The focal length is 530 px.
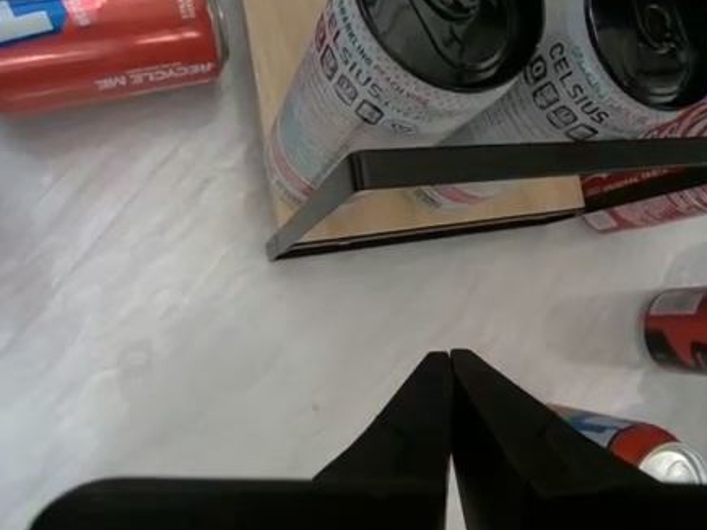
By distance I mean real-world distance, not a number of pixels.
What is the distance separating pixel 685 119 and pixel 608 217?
84 millimetres

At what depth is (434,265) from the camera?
13.52 inches

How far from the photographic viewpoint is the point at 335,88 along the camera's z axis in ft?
0.492

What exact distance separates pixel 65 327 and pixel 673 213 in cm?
35.4

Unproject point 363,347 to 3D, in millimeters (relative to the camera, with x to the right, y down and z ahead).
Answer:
(7, 51, 324)

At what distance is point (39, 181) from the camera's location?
285 mm

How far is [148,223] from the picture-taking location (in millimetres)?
297

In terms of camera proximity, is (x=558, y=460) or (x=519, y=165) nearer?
(x=558, y=460)

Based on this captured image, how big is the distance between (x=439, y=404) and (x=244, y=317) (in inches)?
9.51

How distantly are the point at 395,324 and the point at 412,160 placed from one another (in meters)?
0.199

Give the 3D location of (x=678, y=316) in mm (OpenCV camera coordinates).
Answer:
(225, 35, 344)

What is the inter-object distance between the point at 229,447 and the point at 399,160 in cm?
21.8

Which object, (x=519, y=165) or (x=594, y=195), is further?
(x=594, y=195)

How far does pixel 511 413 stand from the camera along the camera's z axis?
73 millimetres

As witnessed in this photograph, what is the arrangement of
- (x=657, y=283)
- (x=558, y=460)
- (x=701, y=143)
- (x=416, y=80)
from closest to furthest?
(x=558, y=460) → (x=416, y=80) → (x=701, y=143) → (x=657, y=283)

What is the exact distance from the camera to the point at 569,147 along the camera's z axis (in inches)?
6.30

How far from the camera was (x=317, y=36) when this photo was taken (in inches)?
5.93

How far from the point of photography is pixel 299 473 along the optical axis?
305 mm

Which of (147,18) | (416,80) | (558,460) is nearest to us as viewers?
(558,460)

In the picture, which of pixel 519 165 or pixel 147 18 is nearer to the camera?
pixel 519 165

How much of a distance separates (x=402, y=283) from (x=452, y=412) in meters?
0.259

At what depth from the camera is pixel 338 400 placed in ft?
1.037

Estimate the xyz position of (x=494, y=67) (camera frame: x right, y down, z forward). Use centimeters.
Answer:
(3.7, -5.1, 13.5)
